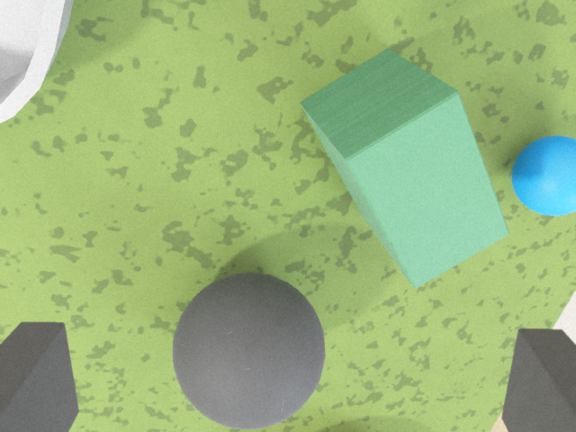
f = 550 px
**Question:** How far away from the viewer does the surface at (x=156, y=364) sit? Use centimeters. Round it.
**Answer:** About 30 cm.

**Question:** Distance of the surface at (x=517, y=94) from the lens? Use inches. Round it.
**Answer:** Roughly 11 in.

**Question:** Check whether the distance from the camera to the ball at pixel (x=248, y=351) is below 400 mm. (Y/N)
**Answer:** Y

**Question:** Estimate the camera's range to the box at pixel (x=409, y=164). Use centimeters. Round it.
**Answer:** Approximately 20 cm.

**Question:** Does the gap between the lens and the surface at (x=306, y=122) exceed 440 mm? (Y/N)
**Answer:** N

